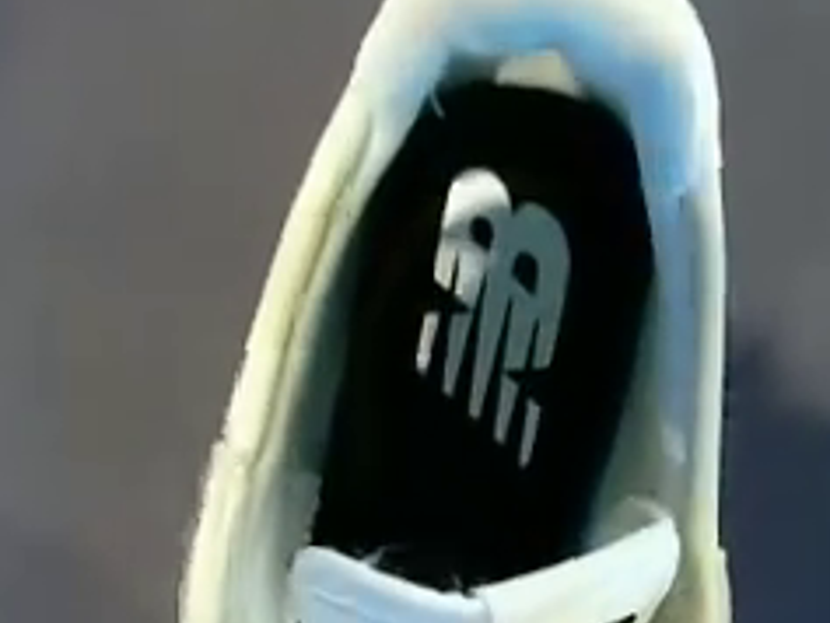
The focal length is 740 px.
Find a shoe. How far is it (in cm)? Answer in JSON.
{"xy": [481, 379], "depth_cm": 15.5}
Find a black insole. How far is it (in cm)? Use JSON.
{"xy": [502, 250], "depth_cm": 15.0}
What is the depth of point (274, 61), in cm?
18.6
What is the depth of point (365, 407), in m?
0.156
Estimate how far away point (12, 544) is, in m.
0.204
